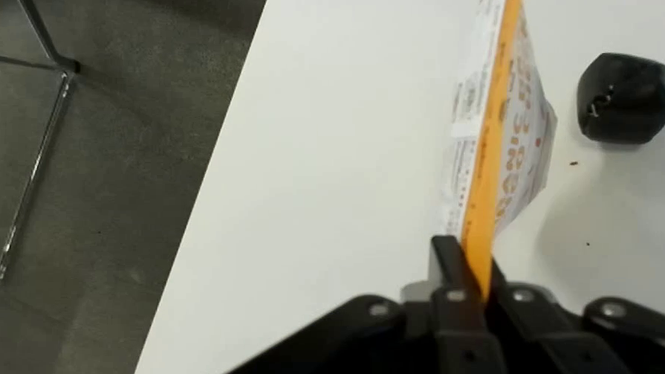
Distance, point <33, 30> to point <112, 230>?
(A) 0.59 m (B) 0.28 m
(A)
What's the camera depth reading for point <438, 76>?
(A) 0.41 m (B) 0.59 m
(A)
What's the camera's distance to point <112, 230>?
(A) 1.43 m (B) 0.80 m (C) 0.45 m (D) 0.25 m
(A)
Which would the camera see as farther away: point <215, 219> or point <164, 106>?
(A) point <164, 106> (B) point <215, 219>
(A)
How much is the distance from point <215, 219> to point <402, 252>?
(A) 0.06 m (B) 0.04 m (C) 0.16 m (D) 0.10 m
(C)
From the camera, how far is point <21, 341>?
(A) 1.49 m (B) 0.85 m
(A)
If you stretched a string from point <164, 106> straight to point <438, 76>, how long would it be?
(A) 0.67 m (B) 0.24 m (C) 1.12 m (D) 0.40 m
(C)
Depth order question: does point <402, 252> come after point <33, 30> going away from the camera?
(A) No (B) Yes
(A)
